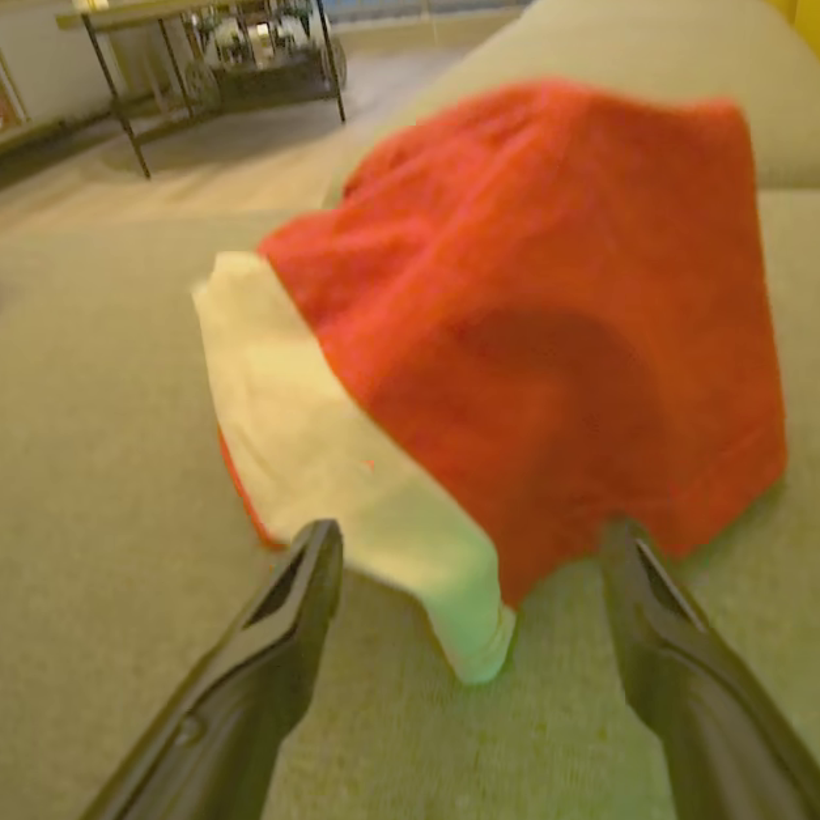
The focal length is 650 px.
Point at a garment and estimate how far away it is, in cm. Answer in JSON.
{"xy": [495, 381], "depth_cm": 14.6}
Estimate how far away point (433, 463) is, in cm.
14.4
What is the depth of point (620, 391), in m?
0.15
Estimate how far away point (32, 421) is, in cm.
28.0
